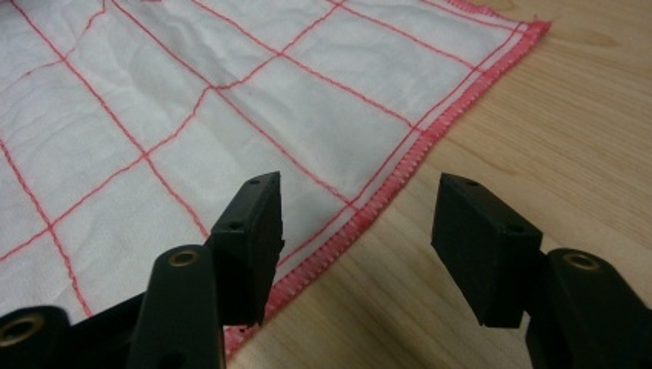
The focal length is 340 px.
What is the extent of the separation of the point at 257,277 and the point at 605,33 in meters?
0.199

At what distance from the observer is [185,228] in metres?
0.132

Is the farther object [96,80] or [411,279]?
[96,80]

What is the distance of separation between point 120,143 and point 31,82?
79 mm

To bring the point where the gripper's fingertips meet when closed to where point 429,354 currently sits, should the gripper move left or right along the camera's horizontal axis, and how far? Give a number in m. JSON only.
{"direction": "right", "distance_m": 0.024}

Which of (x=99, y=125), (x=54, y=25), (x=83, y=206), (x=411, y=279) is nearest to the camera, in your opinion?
(x=411, y=279)

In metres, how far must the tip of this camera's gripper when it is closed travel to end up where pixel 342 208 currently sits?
0.018

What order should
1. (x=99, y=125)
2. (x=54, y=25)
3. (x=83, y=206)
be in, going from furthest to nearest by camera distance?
(x=54, y=25) > (x=99, y=125) > (x=83, y=206)

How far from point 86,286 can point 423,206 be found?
5.10 inches

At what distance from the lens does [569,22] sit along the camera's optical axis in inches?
6.58

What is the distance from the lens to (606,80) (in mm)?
148

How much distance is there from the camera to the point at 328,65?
16.7cm

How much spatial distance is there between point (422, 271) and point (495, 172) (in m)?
0.051

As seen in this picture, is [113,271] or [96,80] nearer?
[113,271]

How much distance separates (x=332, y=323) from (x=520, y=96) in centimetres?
12.6

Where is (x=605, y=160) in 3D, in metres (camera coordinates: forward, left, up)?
(0.130, -0.109, 0.009)

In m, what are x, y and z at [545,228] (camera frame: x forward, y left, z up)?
(0.119, -0.079, -0.016)

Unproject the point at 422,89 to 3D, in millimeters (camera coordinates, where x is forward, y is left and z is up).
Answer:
(154, -45, 44)

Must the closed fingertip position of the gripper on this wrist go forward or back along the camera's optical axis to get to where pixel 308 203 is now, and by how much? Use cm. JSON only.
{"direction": "forward", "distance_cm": 2.0}

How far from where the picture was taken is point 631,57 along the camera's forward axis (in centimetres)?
15.3

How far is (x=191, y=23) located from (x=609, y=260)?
0.226 metres

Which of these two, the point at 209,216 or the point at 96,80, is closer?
the point at 209,216

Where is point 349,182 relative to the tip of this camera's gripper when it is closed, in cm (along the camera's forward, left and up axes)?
(2.3, -0.1, 0.7)

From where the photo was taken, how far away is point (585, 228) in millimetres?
118

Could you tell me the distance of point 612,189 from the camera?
124 mm

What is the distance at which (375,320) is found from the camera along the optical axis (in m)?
0.110

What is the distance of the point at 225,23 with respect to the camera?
0.623ft
